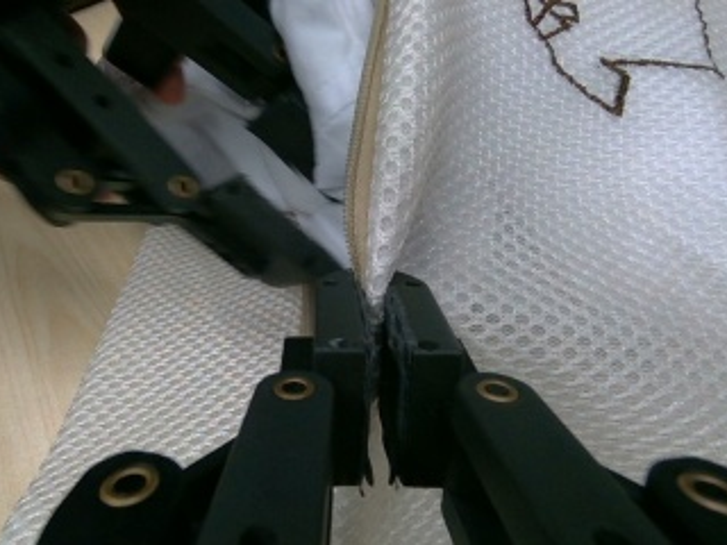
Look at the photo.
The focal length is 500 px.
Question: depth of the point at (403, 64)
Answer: Maybe 9.5 centimetres.

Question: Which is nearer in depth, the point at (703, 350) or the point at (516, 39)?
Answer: Closer: the point at (703, 350)

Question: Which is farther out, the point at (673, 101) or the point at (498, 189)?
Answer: The more distant is the point at (673, 101).

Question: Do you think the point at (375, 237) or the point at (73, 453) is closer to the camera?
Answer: The point at (375, 237) is closer to the camera.

